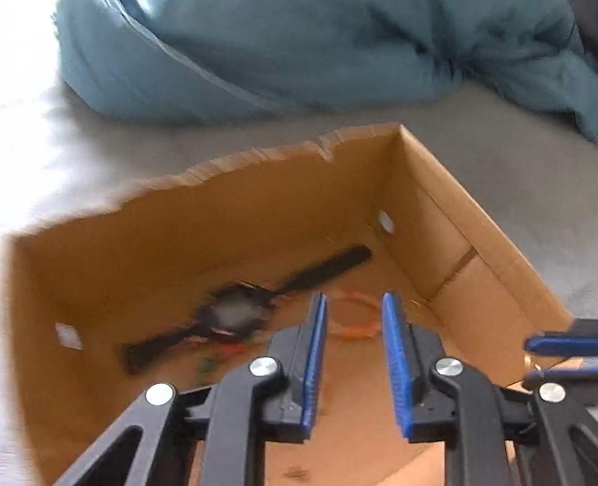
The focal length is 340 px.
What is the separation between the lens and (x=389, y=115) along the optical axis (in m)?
0.450

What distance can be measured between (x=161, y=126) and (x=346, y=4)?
0.862 ft

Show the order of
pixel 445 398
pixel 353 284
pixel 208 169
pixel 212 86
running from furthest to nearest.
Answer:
pixel 212 86 → pixel 353 284 → pixel 208 169 → pixel 445 398

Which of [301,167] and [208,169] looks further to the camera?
[301,167]

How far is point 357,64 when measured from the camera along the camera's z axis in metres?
0.382

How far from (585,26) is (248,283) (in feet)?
3.080

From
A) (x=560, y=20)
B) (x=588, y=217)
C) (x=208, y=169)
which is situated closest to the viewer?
(x=208, y=169)

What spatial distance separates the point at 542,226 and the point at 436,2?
0.331 meters

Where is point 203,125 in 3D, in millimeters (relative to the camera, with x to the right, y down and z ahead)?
(-120, -140, 387)

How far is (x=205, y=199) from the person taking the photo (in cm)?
21.2

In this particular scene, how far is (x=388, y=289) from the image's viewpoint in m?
0.292

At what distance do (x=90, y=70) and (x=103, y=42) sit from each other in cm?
4.5

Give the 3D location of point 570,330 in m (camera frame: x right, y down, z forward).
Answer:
(0.118, 0.042, 0.112)

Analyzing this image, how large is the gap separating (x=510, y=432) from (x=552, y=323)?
0.156 metres

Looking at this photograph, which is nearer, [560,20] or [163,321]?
[163,321]

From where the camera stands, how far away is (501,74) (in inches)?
21.26

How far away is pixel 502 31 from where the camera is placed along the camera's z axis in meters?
0.434

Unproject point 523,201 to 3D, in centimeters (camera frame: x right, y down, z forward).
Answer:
(30.2, -5.3, 38.5)

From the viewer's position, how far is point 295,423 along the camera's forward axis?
6.8 centimetres

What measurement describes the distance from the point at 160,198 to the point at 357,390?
191mm

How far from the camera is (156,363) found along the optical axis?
0.227m

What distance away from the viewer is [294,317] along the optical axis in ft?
0.875
